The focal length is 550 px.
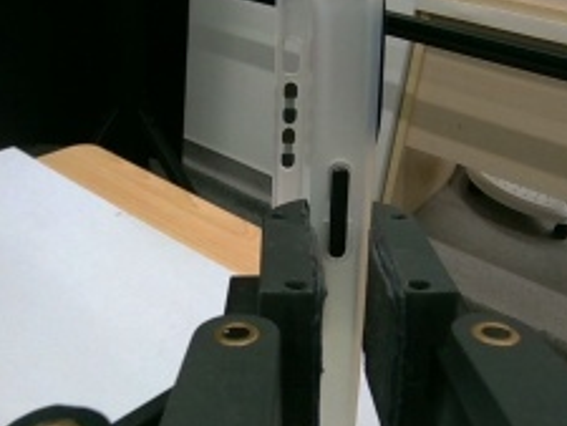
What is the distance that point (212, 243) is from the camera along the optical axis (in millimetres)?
545

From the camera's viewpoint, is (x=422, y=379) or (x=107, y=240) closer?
(x=422, y=379)

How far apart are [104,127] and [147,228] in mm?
1172

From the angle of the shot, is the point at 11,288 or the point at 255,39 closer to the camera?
the point at 11,288

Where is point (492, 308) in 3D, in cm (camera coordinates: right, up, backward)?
(55.2, -25.3, -143.5)

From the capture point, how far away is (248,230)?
1.858ft

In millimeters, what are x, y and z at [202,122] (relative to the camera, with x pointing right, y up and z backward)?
(-271, 306, -1851)

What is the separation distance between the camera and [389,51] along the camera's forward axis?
1.388m

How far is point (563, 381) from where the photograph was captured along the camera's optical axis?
6.2 centimetres

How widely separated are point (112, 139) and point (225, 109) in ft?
1.218

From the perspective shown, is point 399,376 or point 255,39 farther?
point 255,39

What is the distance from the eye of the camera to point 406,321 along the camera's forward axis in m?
0.077

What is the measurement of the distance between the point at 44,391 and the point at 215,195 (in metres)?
1.457

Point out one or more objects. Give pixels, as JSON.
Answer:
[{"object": "phone", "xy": [333, 139]}]

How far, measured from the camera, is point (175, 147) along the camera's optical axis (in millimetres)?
1651

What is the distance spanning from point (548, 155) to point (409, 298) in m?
1.342

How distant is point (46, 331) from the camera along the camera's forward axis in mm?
397

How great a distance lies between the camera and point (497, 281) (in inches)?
61.24
